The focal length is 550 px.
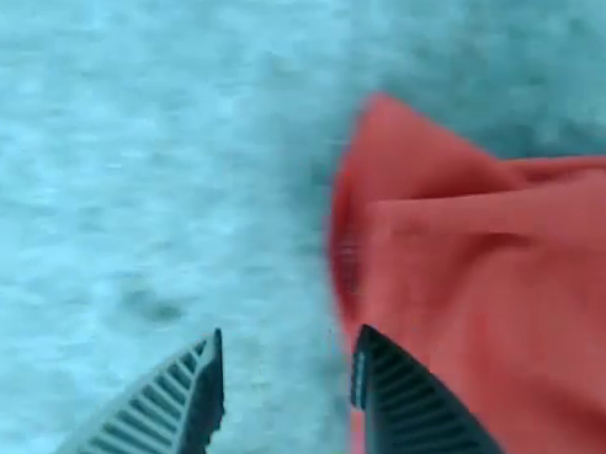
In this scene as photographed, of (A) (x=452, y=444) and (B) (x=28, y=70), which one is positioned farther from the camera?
(B) (x=28, y=70)

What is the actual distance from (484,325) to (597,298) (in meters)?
0.04

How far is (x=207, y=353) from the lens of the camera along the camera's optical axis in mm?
114

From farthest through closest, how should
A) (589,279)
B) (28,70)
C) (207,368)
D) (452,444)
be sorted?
(589,279), (28,70), (207,368), (452,444)

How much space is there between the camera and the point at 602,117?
0.18m

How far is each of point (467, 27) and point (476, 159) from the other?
0.04 metres

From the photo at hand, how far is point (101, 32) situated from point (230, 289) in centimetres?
8.5

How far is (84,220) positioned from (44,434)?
7.5cm

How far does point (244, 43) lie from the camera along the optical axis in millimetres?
165

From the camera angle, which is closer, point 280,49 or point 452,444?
point 452,444

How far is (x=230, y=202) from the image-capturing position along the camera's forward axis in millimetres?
172

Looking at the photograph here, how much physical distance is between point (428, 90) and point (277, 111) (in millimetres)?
45

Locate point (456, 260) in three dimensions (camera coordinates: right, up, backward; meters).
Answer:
(0.046, -0.010, -0.172)

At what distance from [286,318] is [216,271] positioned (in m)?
0.03

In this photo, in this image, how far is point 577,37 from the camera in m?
0.17

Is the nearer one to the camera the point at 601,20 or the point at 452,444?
the point at 452,444

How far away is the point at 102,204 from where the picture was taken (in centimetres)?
16.9

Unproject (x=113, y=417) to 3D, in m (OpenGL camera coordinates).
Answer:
(-0.032, -0.033, -0.092)

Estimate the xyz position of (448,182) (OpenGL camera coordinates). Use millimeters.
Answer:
(42, 13, -164)

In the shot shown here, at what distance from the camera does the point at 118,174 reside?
0.552 ft

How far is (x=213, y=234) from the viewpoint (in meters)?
0.17

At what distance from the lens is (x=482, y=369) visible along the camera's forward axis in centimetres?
17.8

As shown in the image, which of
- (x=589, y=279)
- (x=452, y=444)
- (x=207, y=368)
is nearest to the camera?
(x=452, y=444)
